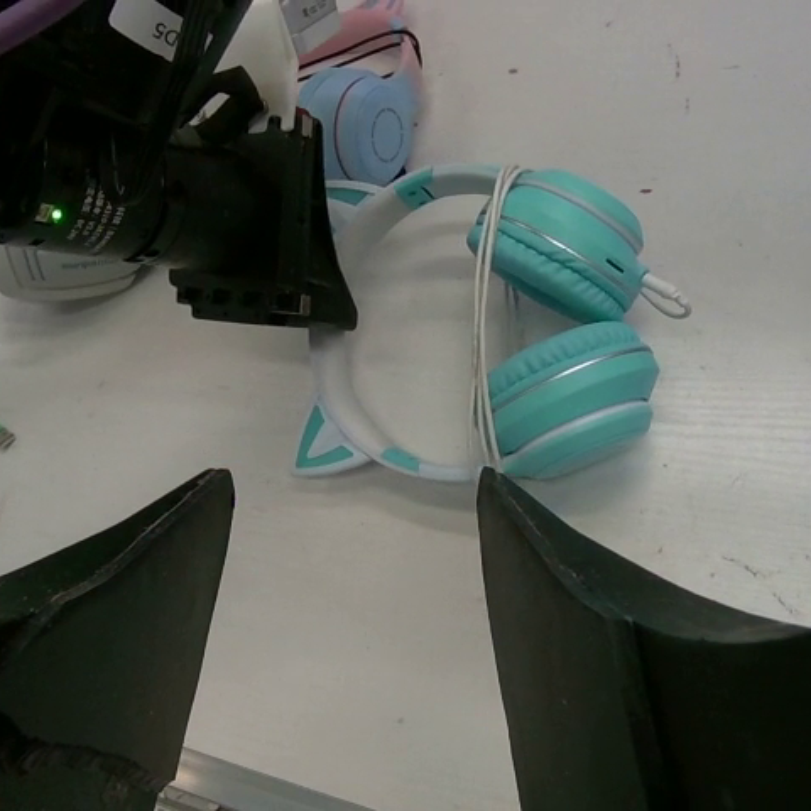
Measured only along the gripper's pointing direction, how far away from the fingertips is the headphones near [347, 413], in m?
~0.149m

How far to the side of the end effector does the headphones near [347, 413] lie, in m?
0.013m left

